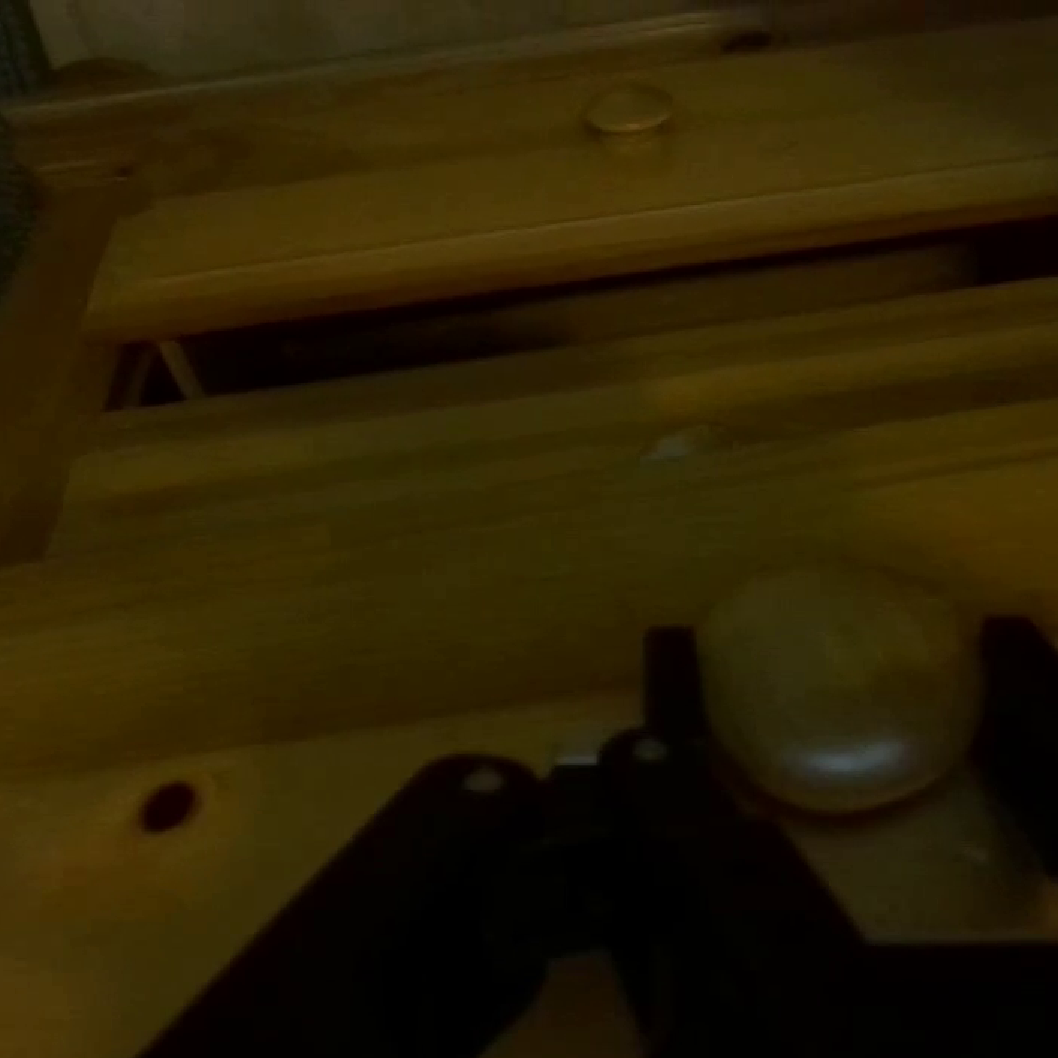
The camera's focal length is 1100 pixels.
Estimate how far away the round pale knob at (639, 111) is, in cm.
58.2
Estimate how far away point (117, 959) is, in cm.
16.5
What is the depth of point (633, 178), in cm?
53.3
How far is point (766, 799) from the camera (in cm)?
17.1
